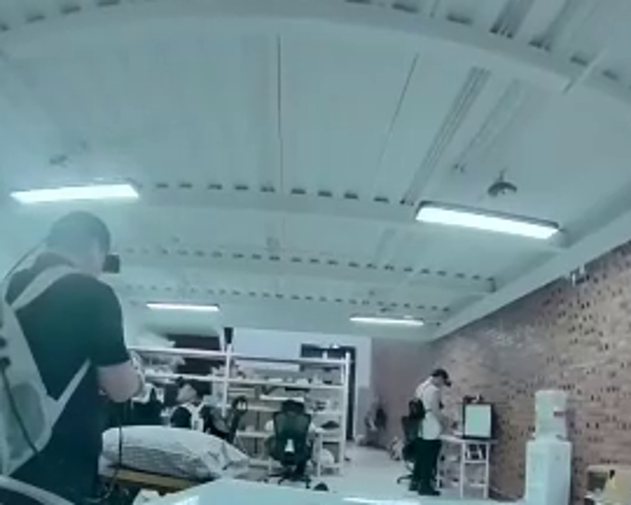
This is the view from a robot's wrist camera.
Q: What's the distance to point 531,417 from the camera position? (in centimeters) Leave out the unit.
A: 309.0
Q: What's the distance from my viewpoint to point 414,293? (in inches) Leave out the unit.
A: 174.9
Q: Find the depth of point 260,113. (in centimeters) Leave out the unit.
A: 239.1
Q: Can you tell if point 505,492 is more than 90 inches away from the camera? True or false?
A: True.
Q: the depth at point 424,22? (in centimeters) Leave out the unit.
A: 164.4
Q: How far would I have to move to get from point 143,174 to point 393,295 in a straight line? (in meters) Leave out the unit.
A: 3.284
